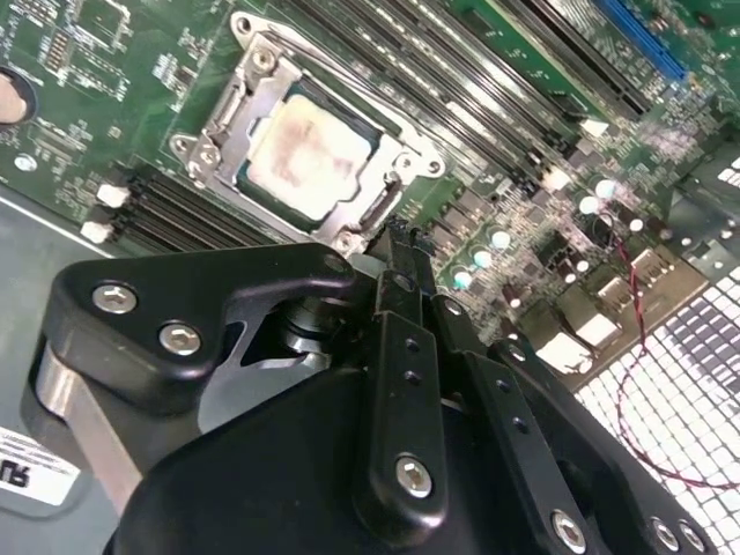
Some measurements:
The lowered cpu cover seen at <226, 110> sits 18.2 centimeters from the camera.
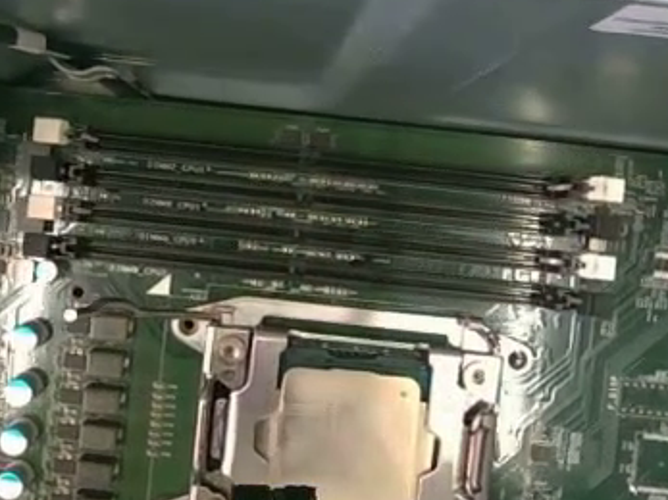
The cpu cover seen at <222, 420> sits 21.2 centimeters from the camera.
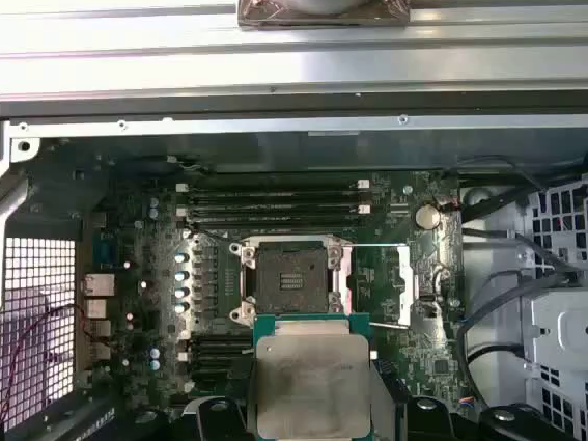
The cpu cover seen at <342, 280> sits 33.2 centimeters from the camera.
